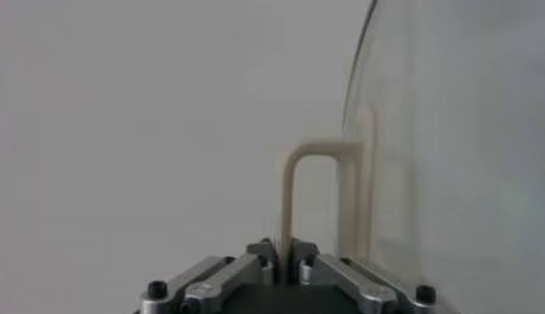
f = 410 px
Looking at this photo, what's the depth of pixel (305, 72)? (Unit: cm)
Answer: 60.4 cm
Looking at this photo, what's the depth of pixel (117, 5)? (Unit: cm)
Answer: 59.9 cm
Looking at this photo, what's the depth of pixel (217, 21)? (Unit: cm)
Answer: 59.9 cm
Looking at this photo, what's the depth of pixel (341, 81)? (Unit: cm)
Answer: 60.5 cm
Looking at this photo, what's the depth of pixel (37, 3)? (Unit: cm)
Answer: 59.9 cm
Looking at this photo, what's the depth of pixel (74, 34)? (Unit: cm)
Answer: 60.4 cm
